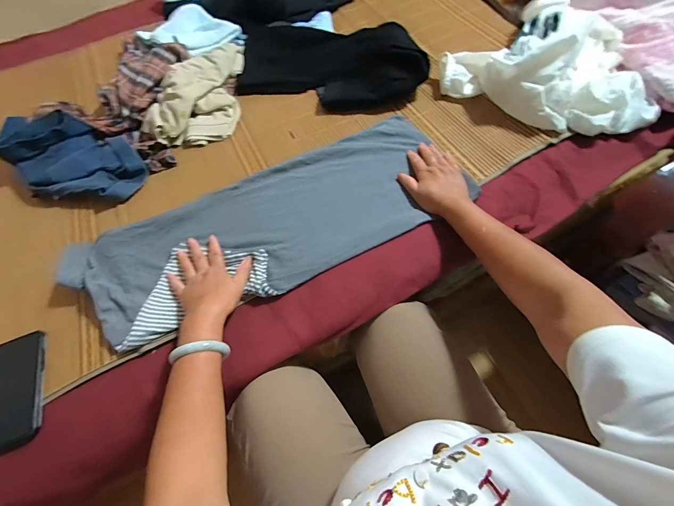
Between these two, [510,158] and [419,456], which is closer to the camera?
[419,456]

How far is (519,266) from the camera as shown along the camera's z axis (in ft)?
1.267

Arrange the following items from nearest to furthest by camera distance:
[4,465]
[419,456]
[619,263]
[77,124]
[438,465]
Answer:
[438,465] → [419,456] → [4,465] → [619,263] → [77,124]

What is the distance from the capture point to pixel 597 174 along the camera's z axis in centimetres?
52.5

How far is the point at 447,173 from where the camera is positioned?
557mm

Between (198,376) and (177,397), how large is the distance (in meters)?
0.031

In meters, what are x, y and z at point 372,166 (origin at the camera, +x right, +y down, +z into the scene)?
(0.072, -0.172, 0.605)

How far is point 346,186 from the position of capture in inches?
22.45

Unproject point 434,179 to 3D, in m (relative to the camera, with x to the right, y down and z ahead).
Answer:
(0.176, -0.132, 0.550)

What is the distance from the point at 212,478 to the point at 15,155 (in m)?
0.748

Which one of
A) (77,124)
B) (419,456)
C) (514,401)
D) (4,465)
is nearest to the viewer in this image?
(419,456)

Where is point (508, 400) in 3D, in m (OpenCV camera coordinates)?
(0.434, 0.372, 0.769)

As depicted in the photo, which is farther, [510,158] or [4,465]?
[510,158]

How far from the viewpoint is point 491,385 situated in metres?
0.802

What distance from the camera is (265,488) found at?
42.5 centimetres

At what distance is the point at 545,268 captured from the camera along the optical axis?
1.215ft

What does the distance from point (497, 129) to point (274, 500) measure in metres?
0.746

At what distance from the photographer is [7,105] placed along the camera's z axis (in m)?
0.789

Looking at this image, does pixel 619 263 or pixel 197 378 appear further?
pixel 619 263

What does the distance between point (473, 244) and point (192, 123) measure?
0.634m

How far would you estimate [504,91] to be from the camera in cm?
60.6

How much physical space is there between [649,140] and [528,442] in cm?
60.6

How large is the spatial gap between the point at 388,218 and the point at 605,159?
1.290 ft
